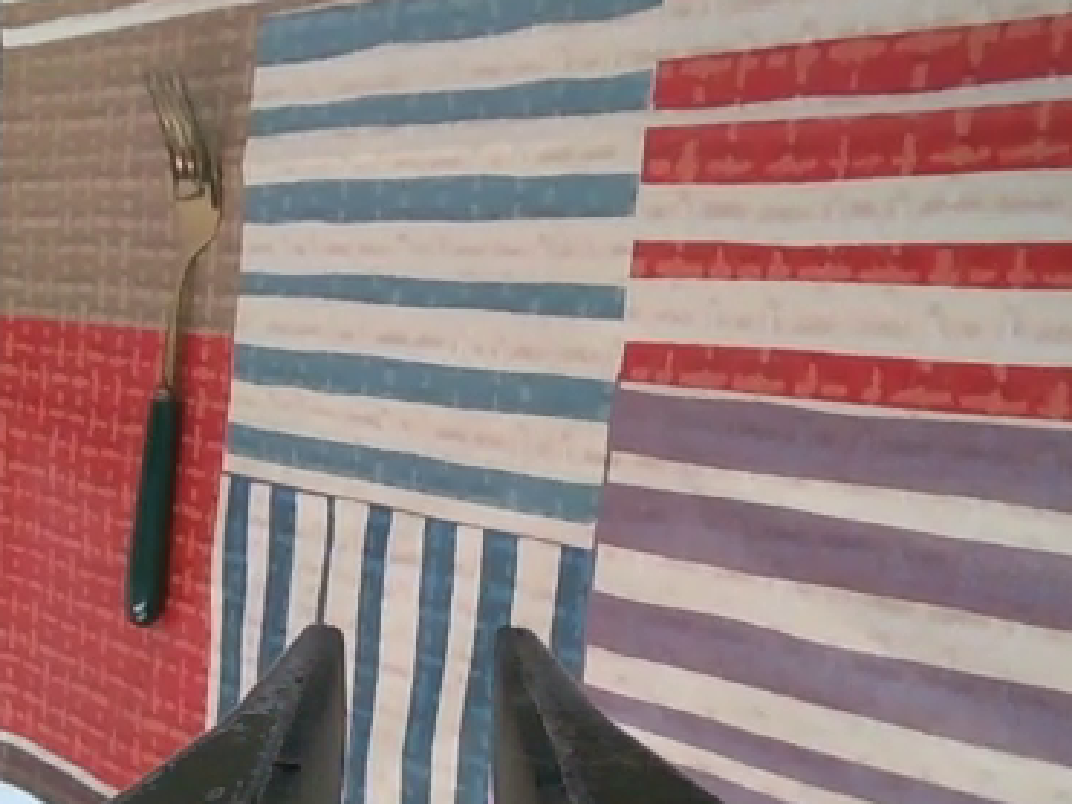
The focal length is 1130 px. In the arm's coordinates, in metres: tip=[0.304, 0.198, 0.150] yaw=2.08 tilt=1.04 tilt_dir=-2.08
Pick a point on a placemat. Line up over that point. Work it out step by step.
Placemat: pixel (775, 273)
Going straight down, the gripper lands at: (826, 560)
Error right in the picture: about -0.013 m
Error up in the picture: about 0.065 m
Picture right, in the arm's axes = (cos(yaw), sin(yaw)) = (cos(2.08), sin(2.08)) = (-0.487, 0.873)
Picture up, in the arm's axes = (-sin(yaw), cos(yaw)) = (-0.873, -0.487)
Move = error right * picture right + error up * picture up = -0.013 * (-0.487, 0.873) + 0.065 * (-0.873, -0.487) = (-0.050, -0.043) m
Target = tip + move = (0.304, 0.198) + (-0.050, -0.043) = (0.254, 0.155) m
Length of the move = sqrt((-0.050)^2 + (-0.043)^2) = 0.066 m
Lined up to begin with (within 0.02 m)? 0.066 >= 0.02, so no
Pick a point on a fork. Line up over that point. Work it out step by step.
Fork: pixel (192, 154)
Going straight down, the gripper lands at: (826, 560)
Error right in the picture: about -0.222 m
Error up in the picture: about 0.124 m
Picture right, in the arm's axes = (cos(yaw), sin(yaw)) = (cos(2.08), sin(2.08)) = (-0.487, 0.873)
Picture up, in the arm's axes = (-sin(yaw), cos(yaw)) = (-0.873, -0.487)
Move = error right * picture right + error up * picture up = -0.222 * (-0.487, 0.873) + 0.124 * (-0.873, -0.487) = (0.000, -0.254) m
Target = tip + move = (0.304, 0.198) + (0.000, -0.254) = (0.304, -0.056) m
Length of the move = sqrt(0.000^2 + (-0.254)^2) = 0.254 m
Lined up to begin with (within 0.02 m)? 0.254 >= 0.02, so no
